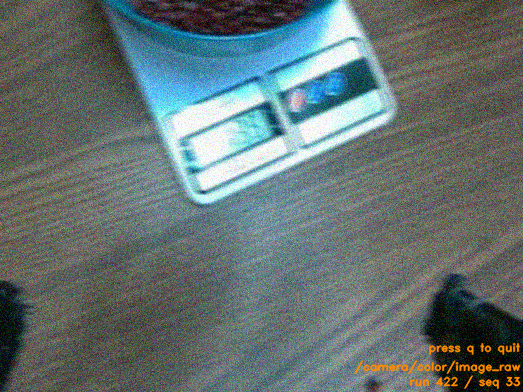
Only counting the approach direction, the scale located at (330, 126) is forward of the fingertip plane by 0.195 metres.
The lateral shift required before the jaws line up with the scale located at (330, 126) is 0.064 metres to the right.
